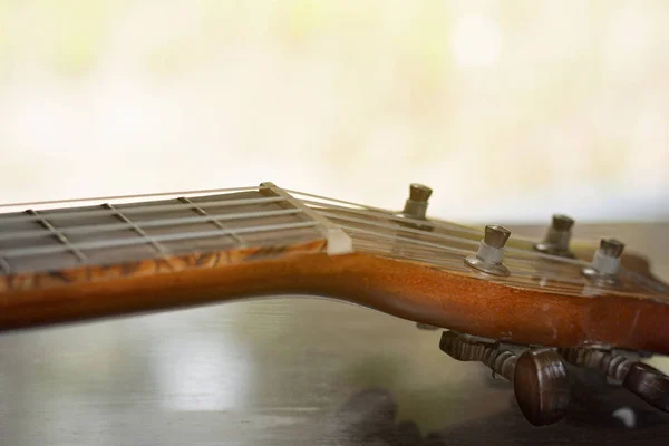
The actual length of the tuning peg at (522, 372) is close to 3.8 cm.
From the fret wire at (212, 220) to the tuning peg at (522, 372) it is 9.4 cm.
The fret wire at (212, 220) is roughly 0.2 cm across.
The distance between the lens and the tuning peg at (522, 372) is 34.7 cm.
